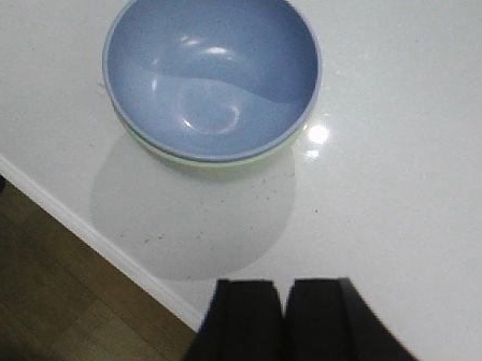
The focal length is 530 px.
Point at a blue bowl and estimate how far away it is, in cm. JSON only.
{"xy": [211, 62], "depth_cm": 39.0}
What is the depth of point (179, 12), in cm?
36.4
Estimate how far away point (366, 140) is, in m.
0.398
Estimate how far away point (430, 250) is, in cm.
36.0
